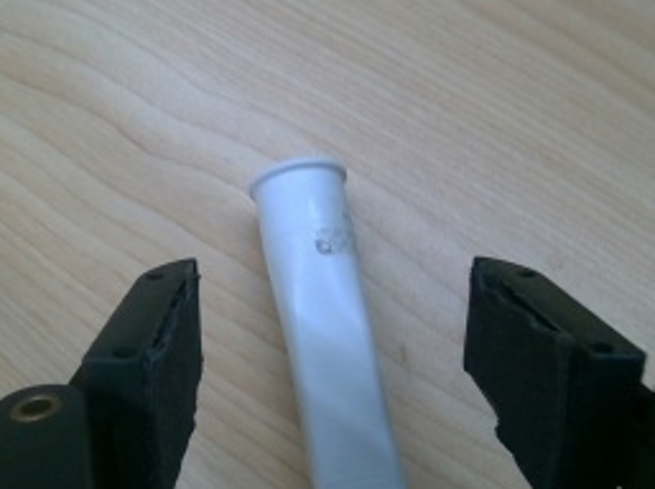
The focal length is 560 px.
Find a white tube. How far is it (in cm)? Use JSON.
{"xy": [327, 337], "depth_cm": 12.9}
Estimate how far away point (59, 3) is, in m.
0.19
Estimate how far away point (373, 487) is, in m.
0.12
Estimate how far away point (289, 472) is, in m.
0.14
